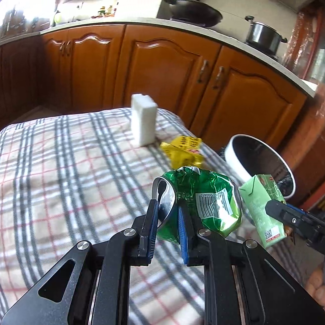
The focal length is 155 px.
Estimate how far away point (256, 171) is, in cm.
41.1
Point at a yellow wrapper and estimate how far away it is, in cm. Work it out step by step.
Position in the image: (183, 149)
Edges: (164, 153), (200, 151)
Apparent size = √((200 − 164)² + (153 − 151)²) = 36 px
Real size ≈ 5.5 cm
Distance = focal length × real size / apparent size = 155 × 5.5 / 36 = 23.7 cm
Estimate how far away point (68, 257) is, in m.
0.054
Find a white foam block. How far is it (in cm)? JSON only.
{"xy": [143, 120], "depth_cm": 22.7}
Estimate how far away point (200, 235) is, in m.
0.075
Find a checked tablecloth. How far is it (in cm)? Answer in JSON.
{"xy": [61, 175], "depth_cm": 18.3}
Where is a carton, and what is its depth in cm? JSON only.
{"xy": [263, 207], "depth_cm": 14.4}
